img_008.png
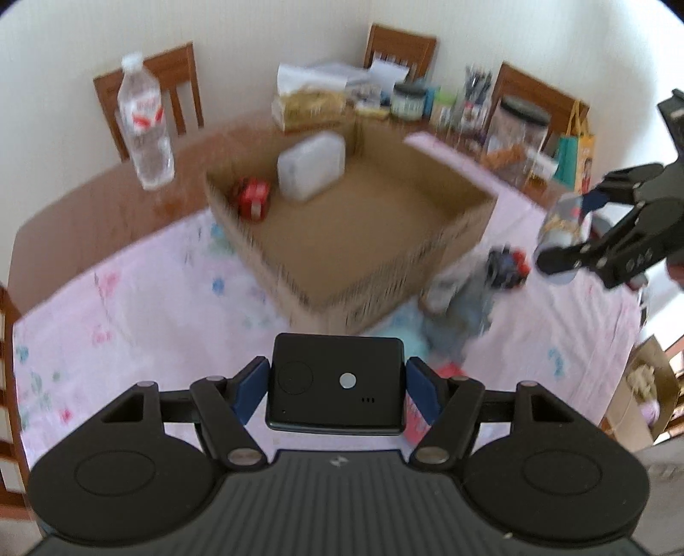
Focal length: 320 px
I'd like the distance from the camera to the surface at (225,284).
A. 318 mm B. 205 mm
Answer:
A. 318 mm
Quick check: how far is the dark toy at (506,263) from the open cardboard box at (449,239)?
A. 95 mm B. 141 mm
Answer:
A. 95 mm
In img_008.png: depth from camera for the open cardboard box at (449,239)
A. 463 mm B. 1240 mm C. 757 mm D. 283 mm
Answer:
D. 283 mm
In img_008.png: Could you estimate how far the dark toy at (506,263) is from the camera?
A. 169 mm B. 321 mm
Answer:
B. 321 mm
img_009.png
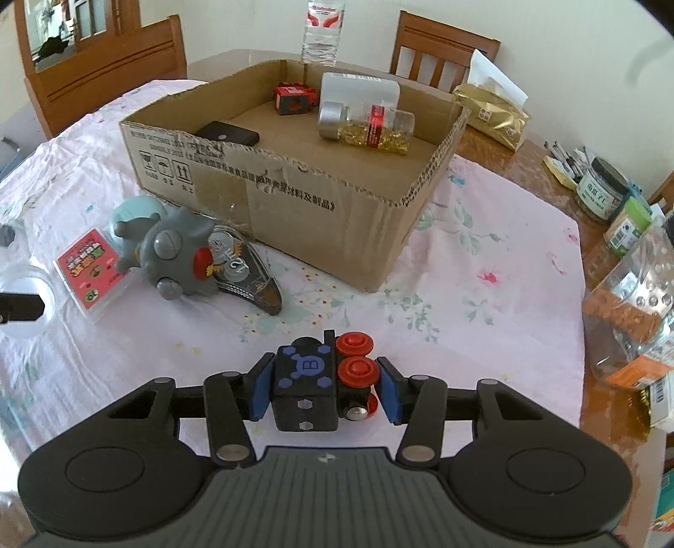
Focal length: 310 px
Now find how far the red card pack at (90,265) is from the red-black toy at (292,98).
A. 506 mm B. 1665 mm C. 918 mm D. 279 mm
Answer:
D. 279 mm
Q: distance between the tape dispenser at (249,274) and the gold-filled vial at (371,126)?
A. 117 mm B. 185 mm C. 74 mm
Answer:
B. 185 mm
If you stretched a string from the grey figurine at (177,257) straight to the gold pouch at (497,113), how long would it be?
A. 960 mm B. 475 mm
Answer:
B. 475 mm
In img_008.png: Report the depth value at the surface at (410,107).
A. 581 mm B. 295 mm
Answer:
A. 581 mm
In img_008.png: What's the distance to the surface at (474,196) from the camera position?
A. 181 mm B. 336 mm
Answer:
B. 336 mm
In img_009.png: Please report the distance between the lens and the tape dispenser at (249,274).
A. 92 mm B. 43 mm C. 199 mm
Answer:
C. 199 mm
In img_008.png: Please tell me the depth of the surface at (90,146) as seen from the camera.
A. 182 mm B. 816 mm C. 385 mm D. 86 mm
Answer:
B. 816 mm
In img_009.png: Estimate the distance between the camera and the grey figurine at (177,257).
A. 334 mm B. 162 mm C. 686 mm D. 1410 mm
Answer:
B. 162 mm
